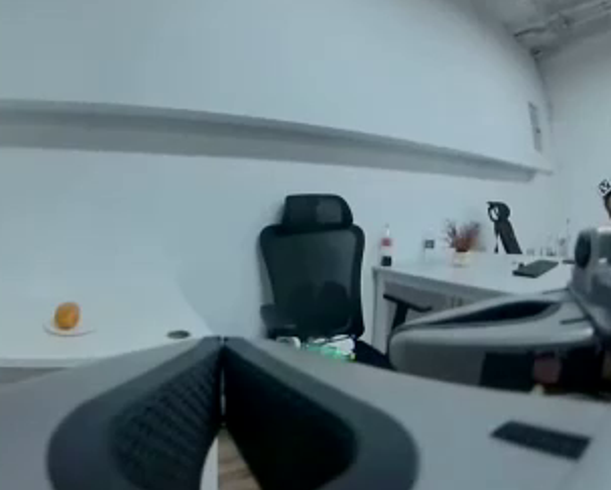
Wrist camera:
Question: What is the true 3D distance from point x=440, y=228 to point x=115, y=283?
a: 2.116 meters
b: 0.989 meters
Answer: a

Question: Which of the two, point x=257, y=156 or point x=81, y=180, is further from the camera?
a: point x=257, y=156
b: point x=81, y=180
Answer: a

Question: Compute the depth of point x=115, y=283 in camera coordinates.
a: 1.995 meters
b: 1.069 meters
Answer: b

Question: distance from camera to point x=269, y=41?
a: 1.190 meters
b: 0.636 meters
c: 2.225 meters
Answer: a

